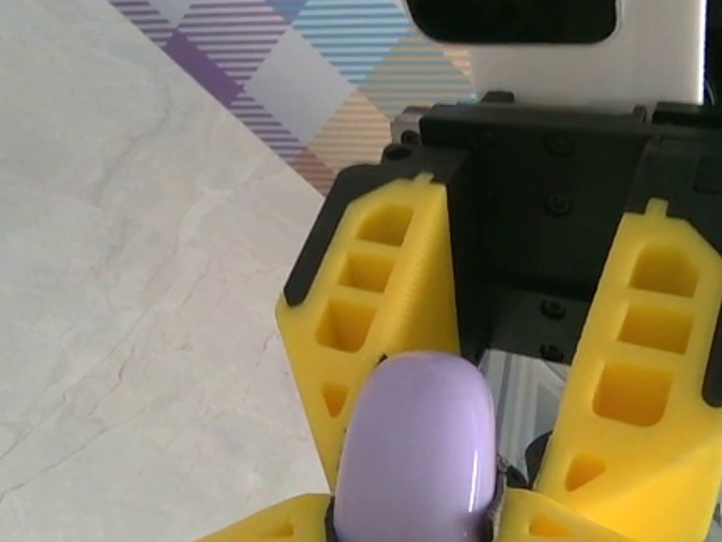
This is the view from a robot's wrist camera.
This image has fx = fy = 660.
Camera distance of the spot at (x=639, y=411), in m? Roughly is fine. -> Approximately 0.10m.
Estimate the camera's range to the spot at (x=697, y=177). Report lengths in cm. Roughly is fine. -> Somewhere near 12cm.
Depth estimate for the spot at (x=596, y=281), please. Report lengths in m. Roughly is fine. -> Maybe 0.16m.
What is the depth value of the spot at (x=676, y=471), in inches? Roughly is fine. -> Around 4in.
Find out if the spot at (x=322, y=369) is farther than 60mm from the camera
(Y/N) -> Y
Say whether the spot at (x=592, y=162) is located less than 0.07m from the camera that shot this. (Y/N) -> N
